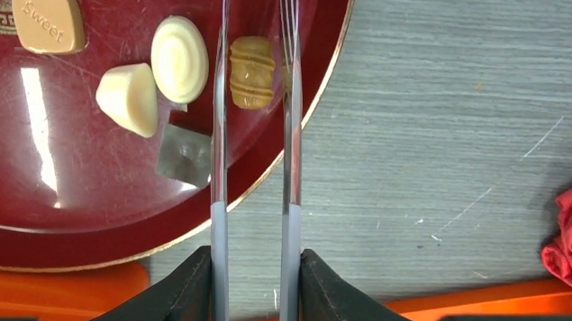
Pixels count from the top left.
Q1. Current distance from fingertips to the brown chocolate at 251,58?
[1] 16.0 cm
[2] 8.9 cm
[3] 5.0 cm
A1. 2

